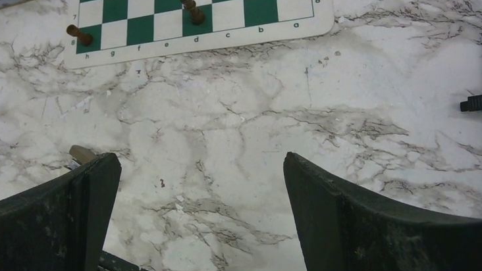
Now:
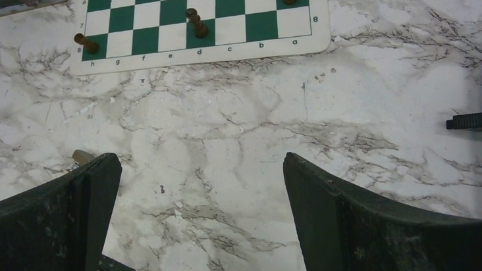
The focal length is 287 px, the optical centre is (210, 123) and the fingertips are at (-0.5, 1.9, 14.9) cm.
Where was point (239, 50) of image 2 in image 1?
[237, 36]
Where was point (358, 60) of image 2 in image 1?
[364, 41]
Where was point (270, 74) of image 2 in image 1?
[271, 60]
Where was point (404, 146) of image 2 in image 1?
[415, 131]
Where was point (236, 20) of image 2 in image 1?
[234, 4]
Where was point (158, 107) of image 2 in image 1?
[155, 98]
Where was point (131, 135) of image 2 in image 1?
[129, 129]
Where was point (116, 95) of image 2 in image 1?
[112, 87]
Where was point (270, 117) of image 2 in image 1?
[272, 105]
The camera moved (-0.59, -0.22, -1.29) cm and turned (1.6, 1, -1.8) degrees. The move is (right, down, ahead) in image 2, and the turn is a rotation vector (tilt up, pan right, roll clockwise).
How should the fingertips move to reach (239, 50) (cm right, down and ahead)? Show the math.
Same point in image 1: (237, 36)
Lens distortion: small
Corrected for the turn = (237, 36) rotated by (-1.6, -1, 1.8) degrees = (234, 46)
Disparity in x = 234 − 239 = -5 px, too small to triangulate
Depth by eye ≈ 33.8 cm
Right of the camera = (x − centre x) × depth ÷ focal length = (239 − 210) × 33.8 ÷ 287 = 3.4 cm
Down from the camera = (y − centre y) × depth ÷ focal length = (50 − 123) × 33.8 ÷ 287 = -8.6 cm
Offset = (right, down, depth) − fingertips = (3.4, -8.6, 33.8) − (-0.5, 1.9, 14.9) = (3.9, -10.5, 18.9) cm
If I closed now, would that point be between the fingertips? no
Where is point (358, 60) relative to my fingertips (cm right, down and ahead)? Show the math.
Same point in image 1: (364, 41)
Lens distortion: small
Corrected for the turn = (364, 41) rotated by (-1.6, -1, 1.8) degrees = (359, 55)
Disparity in y = 55 − 60 = -5 px, too small to triangulate
Depth by eye ≈ 30.5 cm
Right of the camera ≈ 15.9 cm
Down from the camera ≈ -6.8 cm
Offset = (right, down, depth) − fingertips = (15.9, -6.8, 30.5) − (-0.5, 1.9, 14.9) = (16.4, -8.7, 15.6) cm
If I closed now, would that point be between the fingertips? no
